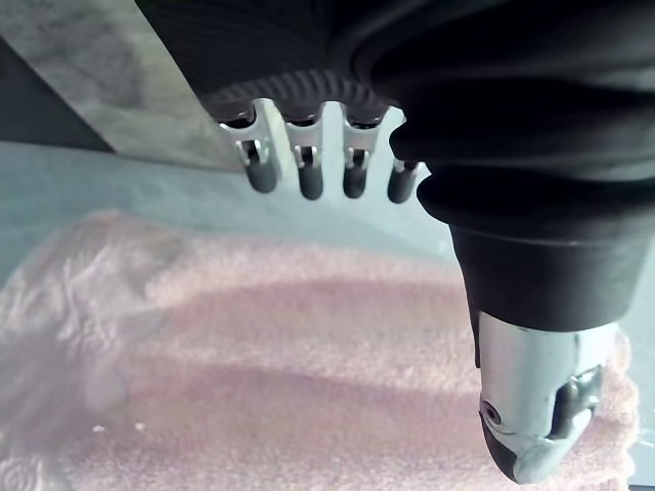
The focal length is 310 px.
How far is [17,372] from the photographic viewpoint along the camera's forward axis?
0.151m

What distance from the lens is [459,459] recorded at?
0.496 ft

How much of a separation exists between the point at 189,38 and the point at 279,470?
0.165 meters

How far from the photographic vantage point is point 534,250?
0.166ft

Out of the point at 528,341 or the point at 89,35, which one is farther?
the point at 89,35

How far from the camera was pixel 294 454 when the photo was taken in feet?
0.480

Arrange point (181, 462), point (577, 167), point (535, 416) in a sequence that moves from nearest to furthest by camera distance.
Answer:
point (577, 167), point (535, 416), point (181, 462)

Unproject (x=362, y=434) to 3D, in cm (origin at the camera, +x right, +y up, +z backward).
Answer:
(1.2, -8.9, -15.4)

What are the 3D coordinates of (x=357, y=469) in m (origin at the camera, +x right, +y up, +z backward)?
(0.009, -0.101, -0.145)

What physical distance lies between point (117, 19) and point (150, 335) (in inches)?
6.16

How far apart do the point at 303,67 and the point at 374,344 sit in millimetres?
142

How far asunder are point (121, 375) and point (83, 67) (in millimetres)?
172

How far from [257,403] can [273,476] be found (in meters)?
0.032

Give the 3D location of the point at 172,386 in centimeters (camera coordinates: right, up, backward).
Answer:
(-8.5, -6.8, -15.8)

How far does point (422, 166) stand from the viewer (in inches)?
5.33

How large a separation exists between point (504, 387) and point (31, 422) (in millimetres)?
200

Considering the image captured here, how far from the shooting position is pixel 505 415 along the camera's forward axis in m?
0.072

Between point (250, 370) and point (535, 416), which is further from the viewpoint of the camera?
point (250, 370)

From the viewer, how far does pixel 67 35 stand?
153 millimetres

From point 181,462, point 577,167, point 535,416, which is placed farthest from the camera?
point 181,462

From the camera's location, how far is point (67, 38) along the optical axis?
15.5 centimetres

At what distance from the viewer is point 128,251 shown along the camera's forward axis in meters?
0.176

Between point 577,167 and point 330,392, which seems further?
point 330,392
